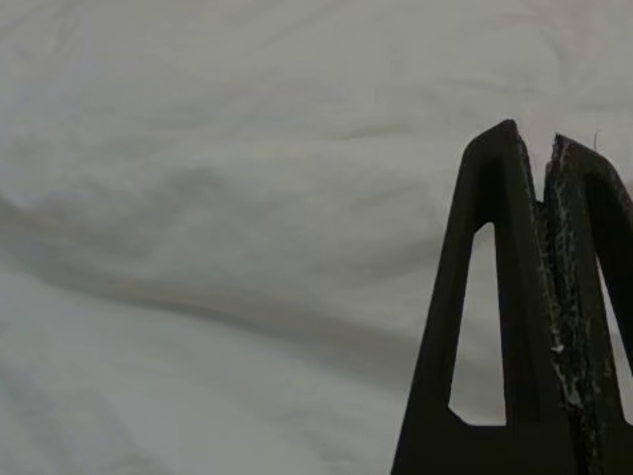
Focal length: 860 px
Taking depth into account, what's the distance between the spot at 197,13 and the spot at 246,161?
Options: 170 millimetres | 116 millimetres
116 millimetres
How far into the scene is the spot at 246,161, counting from the camera?
Options: 896 millimetres | 603 millimetres | 406 millimetres | 273 millimetres
406 millimetres
What distance separates the spot at 197,13 from the camera?
Options: 477 millimetres | 328 millimetres
477 millimetres
What is the depth value of the spot at 96,206?
Options: 198 millimetres | 914 millimetres | 425 millimetres
425 millimetres
I'd like the distance from the camera to the spot at 173,232.
Options: 598 millimetres | 412 millimetres
412 millimetres
